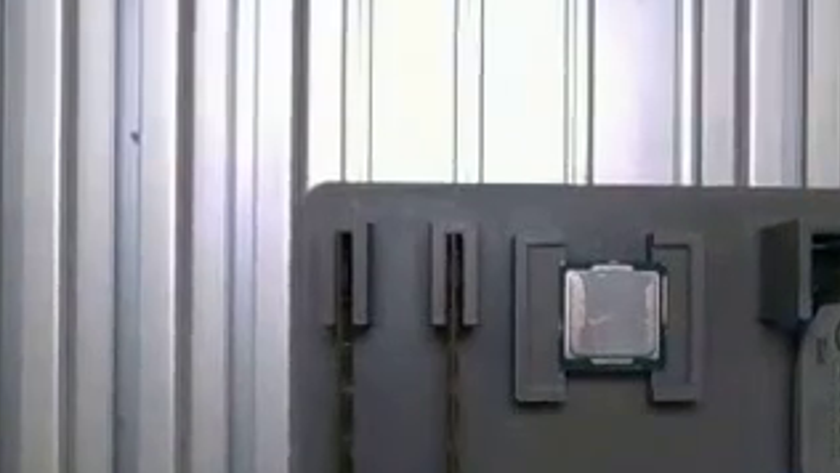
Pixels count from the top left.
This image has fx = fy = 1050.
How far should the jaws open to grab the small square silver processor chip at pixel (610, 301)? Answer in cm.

3.3cm

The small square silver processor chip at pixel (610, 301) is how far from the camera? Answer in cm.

35.5cm

